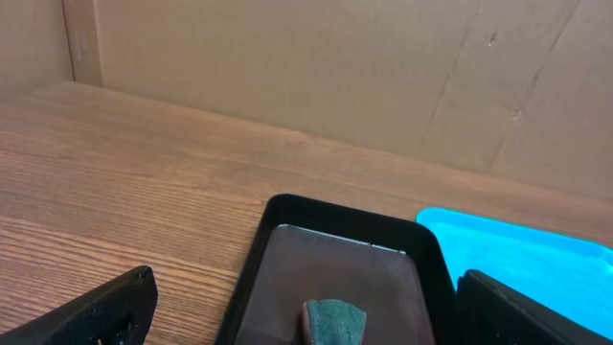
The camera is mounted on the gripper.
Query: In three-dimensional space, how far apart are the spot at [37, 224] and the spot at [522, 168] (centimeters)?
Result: Roughly 75.8 centimeters.
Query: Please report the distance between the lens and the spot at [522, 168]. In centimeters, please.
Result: The depth is 61.0 centimeters.
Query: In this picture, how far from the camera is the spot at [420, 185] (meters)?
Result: 0.526 meters.
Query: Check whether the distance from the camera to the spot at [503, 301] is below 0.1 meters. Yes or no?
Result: yes
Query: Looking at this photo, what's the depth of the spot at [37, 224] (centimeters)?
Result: 30.3 centimeters or so.
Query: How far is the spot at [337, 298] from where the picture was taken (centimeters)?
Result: I'd say 29.3 centimeters.
